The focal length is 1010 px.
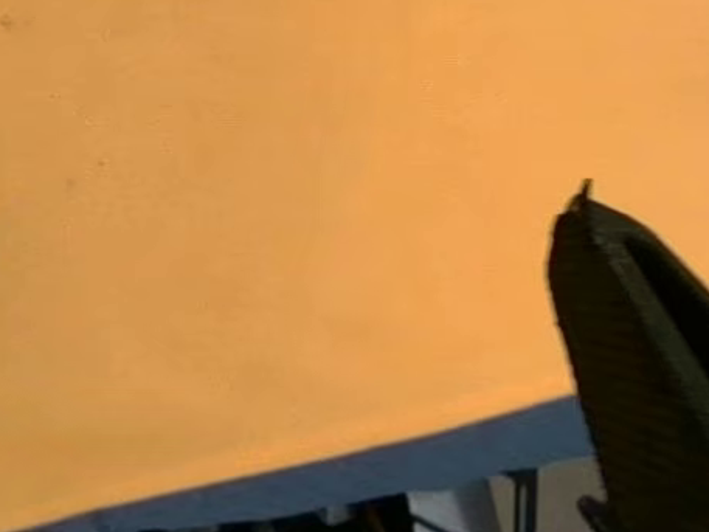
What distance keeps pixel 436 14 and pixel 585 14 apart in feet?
0.138

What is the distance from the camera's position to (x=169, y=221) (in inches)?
7.82

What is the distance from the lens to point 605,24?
0.247 m

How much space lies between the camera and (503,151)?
0.786 ft

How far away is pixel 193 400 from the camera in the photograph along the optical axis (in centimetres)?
21.4

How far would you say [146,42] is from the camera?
0.186 metres

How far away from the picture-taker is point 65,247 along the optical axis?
0.188 metres

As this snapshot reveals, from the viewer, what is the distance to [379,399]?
24.2cm

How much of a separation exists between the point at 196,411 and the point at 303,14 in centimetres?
8.6

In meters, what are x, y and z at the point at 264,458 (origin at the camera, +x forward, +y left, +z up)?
(0.230, 0.021, -0.044)

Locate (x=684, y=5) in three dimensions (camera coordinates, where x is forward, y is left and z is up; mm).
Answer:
(260, -78, 63)

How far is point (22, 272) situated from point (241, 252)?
4.7cm

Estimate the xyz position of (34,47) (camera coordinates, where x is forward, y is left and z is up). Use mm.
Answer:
(174, 57, 39)

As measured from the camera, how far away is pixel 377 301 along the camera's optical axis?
233 millimetres

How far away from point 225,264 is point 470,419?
8.4 cm

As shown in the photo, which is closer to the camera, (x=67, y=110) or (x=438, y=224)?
(x=67, y=110)

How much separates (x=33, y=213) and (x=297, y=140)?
0.057 meters

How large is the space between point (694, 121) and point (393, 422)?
0.108m

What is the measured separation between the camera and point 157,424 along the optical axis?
21.1 centimetres
